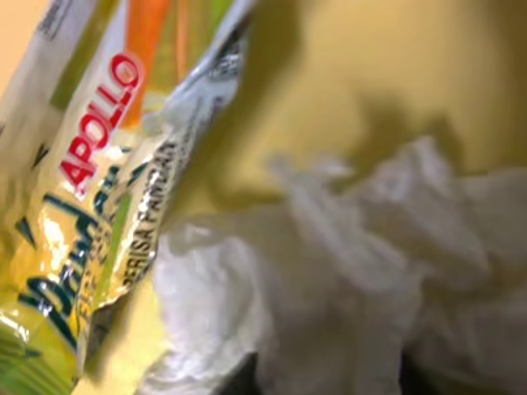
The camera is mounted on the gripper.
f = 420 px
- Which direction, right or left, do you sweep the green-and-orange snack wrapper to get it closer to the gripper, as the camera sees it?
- Right
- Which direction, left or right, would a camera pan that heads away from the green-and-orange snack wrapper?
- Right
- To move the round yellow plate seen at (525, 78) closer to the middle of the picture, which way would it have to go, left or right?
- Left
